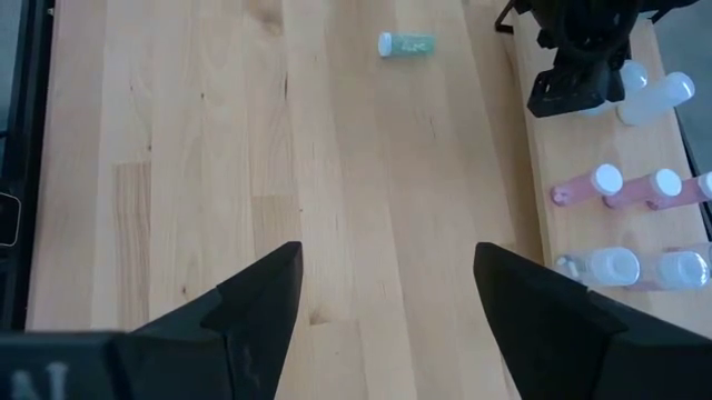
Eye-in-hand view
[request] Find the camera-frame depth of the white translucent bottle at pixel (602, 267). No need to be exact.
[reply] 30 cm
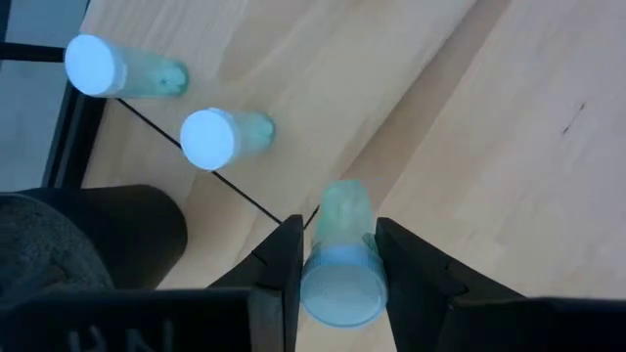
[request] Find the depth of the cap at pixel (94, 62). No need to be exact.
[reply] 14 cm
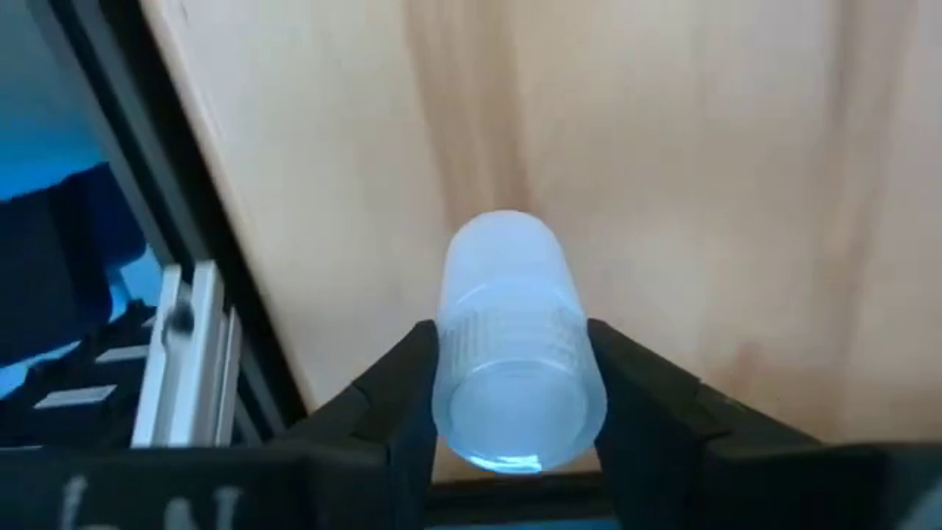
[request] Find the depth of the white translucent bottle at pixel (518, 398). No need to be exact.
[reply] 9 cm
